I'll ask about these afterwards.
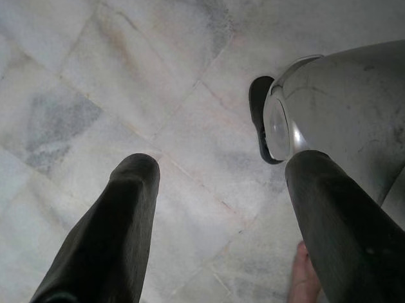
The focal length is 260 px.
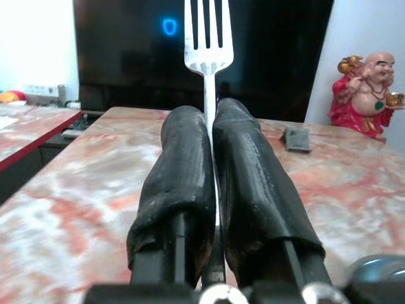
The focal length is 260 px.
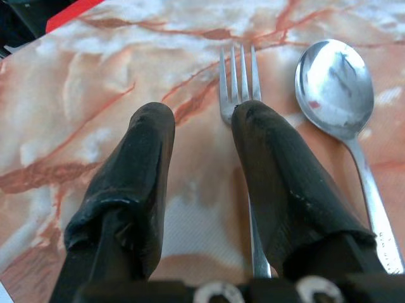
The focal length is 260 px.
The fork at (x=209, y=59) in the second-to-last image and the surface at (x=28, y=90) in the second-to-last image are 1.471 m apart.
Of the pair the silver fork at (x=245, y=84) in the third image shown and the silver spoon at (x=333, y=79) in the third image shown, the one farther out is the silver fork.
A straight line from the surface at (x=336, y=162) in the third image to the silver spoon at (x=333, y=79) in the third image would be 0.042 m long.
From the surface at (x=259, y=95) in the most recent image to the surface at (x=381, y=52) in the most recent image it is 0.090 m.
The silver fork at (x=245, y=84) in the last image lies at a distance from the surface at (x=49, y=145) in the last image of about 0.124 m.
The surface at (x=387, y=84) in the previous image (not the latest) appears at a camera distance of 1.221 m.
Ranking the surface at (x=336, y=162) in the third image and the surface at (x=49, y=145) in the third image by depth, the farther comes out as the surface at (x=49, y=145) in the third image.
